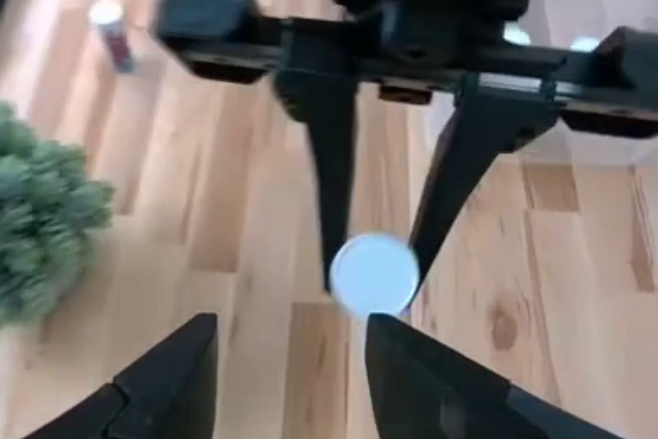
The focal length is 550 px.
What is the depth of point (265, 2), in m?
0.544
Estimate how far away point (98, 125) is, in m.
0.492
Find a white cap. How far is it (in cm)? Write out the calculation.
Location: (373, 272)
Opposite edges: (329, 276), (419, 276)
Apparent span = 419 − 329 = 90 px
Real span ≈ 2.8 cm
Depth = focal length × real span ÷ apparent span = 550 × 2.8 ÷ 90 = 17.1 cm
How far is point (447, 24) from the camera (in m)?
0.179
